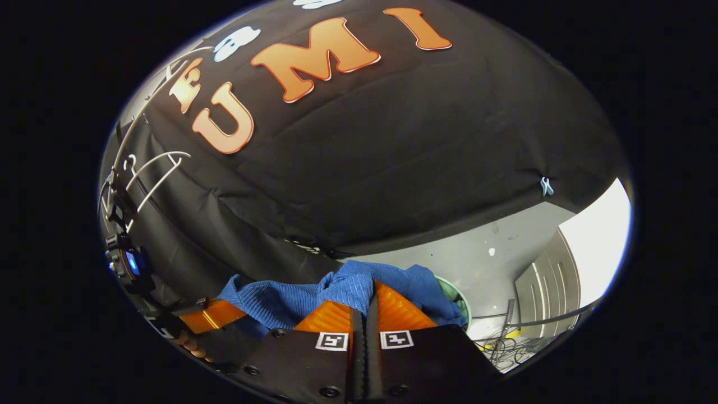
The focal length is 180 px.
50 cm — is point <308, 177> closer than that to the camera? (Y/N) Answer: N
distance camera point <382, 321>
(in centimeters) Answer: 8.9 cm
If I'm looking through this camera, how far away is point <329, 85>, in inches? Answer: 18.0 in
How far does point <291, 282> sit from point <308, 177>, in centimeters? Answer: 73.1 cm
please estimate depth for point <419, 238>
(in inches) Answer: 40.6 in
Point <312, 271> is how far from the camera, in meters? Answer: 1.048 m
